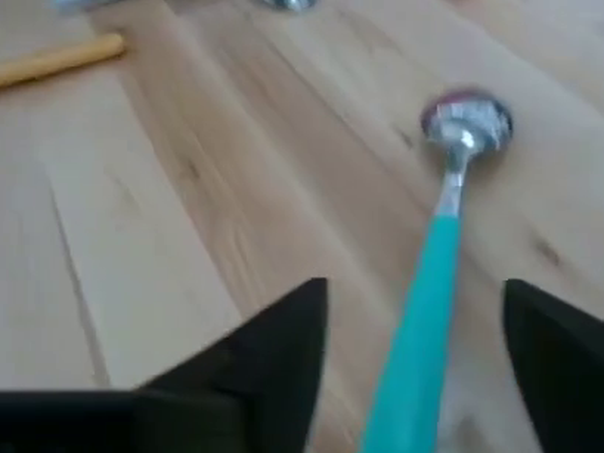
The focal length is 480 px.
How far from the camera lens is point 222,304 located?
172 millimetres

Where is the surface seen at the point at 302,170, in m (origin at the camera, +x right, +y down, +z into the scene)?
(0.001, -0.023, 0.202)

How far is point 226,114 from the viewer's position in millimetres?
230

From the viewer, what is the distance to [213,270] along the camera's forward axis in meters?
0.181

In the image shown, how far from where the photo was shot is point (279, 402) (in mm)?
73

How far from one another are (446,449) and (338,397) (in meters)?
0.034

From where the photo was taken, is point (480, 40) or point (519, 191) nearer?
point (519, 191)

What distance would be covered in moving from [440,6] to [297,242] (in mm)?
173

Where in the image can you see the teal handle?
[420, 317]

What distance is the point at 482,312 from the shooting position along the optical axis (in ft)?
0.495

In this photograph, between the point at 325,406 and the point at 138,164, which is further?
the point at 138,164

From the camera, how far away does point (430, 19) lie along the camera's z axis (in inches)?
10.02

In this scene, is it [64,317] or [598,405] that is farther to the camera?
[64,317]

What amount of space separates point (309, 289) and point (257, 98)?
0.156 m

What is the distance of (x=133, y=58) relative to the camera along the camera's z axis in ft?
0.869

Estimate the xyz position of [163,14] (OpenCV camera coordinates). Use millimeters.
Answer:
(-79, -123, 287)

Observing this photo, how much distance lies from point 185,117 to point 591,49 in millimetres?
203

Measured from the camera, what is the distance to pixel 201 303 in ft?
0.569
